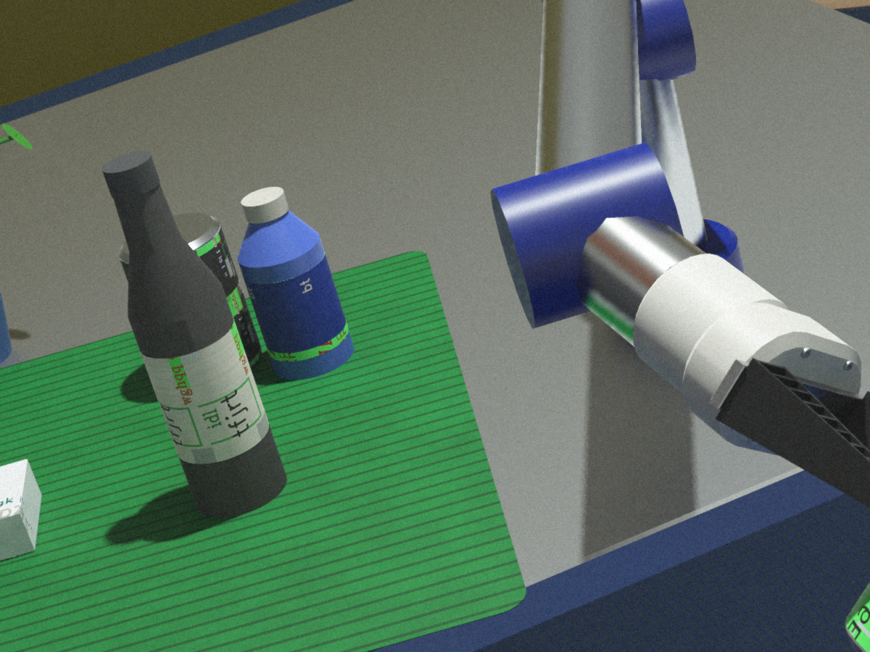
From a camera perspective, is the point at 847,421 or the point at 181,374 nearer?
the point at 847,421

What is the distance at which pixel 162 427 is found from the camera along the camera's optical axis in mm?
1349

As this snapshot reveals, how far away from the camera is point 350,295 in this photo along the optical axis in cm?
146.5

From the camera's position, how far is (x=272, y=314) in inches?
52.74

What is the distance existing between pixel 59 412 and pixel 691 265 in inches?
26.00

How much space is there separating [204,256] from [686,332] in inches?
21.62

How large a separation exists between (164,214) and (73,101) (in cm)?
100.2

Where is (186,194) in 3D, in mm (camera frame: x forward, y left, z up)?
(1756, 223, 118)

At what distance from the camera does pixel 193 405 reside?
1178 mm

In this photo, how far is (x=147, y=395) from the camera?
1.401 m

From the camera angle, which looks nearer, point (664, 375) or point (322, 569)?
point (664, 375)

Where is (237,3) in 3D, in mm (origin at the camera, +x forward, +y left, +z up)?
(4830, 489, 798)

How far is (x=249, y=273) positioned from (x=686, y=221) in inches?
11.73

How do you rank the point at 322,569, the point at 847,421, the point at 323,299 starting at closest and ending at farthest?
1. the point at 847,421
2. the point at 322,569
3. the point at 323,299

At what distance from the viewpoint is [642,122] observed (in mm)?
1249

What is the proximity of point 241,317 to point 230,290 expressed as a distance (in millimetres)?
23

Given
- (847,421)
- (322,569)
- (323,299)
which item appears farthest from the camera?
(323,299)

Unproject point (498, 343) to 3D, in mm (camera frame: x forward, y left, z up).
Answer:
(1334, -43, -12)

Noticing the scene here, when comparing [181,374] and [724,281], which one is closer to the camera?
[724,281]

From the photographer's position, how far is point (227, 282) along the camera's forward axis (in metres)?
1.362

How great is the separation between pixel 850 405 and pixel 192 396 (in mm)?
451

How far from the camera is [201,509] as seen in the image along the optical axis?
4.017 feet

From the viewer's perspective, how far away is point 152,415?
1369 mm
